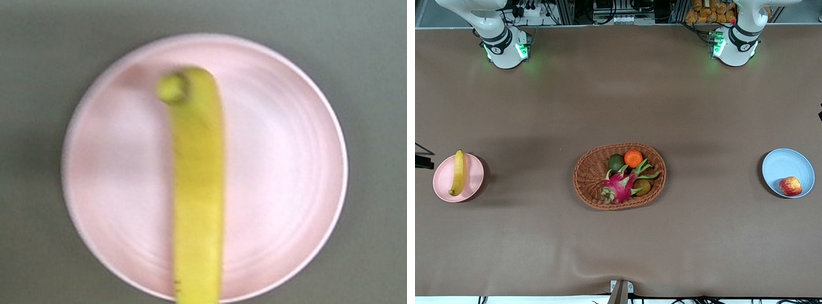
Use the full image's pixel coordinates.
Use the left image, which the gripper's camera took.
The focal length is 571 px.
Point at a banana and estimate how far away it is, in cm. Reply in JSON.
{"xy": [197, 197], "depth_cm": 37.7}
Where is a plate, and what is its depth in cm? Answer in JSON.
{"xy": [285, 165], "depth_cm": 40.6}
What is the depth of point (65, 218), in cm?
43.5
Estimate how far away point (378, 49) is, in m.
0.40
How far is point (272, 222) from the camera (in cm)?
41.5
